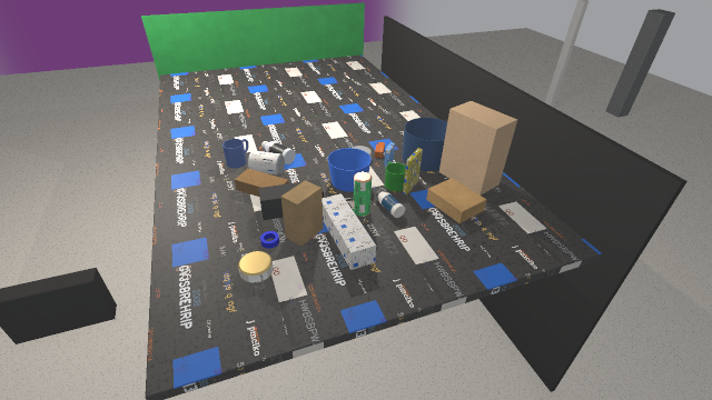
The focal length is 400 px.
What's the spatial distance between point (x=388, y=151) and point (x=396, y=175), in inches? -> 5.8
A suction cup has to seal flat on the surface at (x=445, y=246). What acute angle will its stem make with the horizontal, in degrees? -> 90
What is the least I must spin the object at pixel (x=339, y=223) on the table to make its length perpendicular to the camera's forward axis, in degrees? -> 67
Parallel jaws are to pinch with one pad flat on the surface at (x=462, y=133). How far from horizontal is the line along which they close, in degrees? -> 0
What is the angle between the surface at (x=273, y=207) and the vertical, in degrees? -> 0
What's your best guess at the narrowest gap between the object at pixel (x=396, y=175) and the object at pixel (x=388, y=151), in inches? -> 1.6
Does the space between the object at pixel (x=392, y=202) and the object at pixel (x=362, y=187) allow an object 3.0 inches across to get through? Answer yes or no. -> no
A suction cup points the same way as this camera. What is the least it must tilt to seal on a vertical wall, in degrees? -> 37
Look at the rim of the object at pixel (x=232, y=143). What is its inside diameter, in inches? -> 2.7
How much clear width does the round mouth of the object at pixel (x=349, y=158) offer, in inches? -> 5.5
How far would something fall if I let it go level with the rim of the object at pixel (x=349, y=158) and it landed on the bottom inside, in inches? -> 3.4
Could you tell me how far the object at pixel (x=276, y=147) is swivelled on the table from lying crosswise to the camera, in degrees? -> 39
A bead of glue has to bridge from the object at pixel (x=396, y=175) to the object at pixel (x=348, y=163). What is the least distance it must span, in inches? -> 2.0
